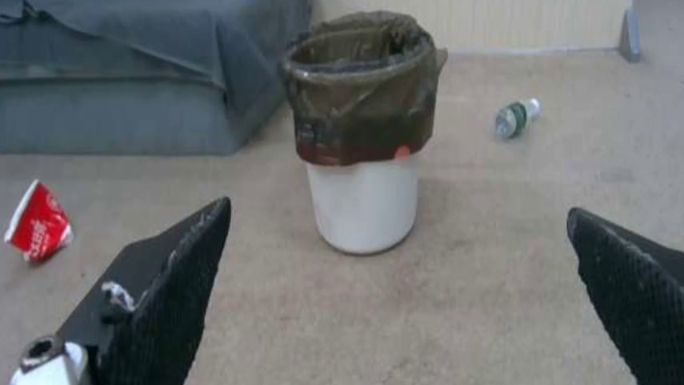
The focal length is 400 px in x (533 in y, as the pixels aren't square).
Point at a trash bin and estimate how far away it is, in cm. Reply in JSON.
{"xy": [362, 131], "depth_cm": 58.8}
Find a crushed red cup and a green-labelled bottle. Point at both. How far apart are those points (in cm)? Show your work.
Crushed red cup: at (38, 220), depth ≈ 77.8 cm
Green-labelled bottle: at (516, 118), depth ≈ 95.7 cm
Difference across the image ≈ 103.8 cm
Depth difference = 95.7 − 77.8 = 17.9 cm
Total distance = √(difference across the image² + depth difference²) = √(103.8² + 17.9²) = 105.3 cm
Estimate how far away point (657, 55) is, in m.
1.351
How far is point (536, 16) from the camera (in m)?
1.452
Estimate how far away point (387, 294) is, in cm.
61.7
